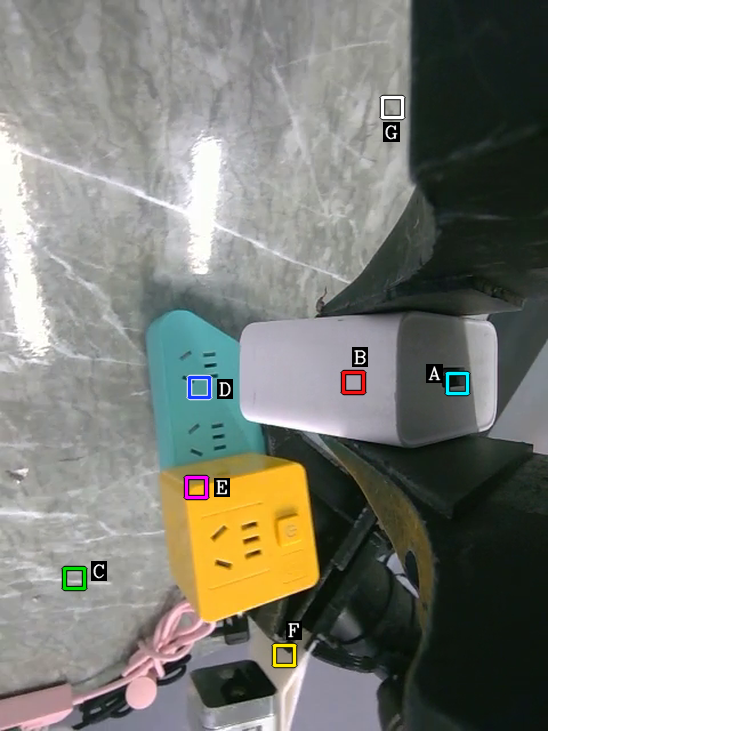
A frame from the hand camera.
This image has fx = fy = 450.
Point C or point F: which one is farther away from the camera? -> Point C, by depth.
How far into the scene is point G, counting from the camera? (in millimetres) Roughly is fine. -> Approximately 260 millimetres.
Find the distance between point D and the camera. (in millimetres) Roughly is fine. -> Around 264 millimetres.
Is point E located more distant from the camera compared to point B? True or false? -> True
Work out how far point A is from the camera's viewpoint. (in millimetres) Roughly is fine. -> 112 millimetres from the camera.
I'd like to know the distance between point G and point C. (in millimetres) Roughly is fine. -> 458 millimetres
